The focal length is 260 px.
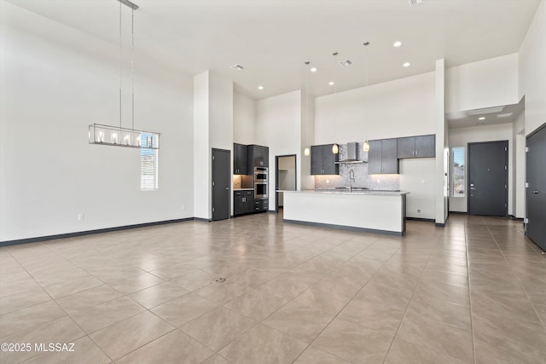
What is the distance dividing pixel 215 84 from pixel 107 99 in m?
3.01

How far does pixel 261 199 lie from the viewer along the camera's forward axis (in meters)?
9.75

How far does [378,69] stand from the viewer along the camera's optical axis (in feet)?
24.5

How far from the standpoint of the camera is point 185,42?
19.8 feet

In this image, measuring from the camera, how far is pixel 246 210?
9.13 meters

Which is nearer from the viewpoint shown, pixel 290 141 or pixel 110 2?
pixel 110 2

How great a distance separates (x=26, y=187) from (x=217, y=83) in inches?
209

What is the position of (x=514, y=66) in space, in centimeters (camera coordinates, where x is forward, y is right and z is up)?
(634, 595, 284)

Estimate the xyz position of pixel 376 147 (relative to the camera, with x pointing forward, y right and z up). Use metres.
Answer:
(8.35, 3.37, 1.14)

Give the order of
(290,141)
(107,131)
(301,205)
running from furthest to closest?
(290,141) → (301,205) → (107,131)

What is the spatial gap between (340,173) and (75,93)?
7.86 meters

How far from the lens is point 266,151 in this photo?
10008mm

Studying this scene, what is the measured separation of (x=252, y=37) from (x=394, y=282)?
564cm

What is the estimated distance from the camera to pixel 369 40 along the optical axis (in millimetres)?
5926

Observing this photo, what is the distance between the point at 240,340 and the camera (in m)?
1.97

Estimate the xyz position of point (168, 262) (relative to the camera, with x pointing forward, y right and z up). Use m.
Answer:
(3.91, -1.59, -1.22)

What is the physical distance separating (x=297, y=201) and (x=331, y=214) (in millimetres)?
1115

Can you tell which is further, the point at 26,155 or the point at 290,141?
the point at 290,141

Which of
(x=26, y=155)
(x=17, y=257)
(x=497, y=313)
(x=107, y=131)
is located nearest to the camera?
(x=497, y=313)

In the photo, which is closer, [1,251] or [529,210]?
[1,251]

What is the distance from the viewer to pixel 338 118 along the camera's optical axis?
9383mm

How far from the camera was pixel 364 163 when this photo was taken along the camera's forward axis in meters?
8.81

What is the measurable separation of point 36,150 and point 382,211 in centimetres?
727
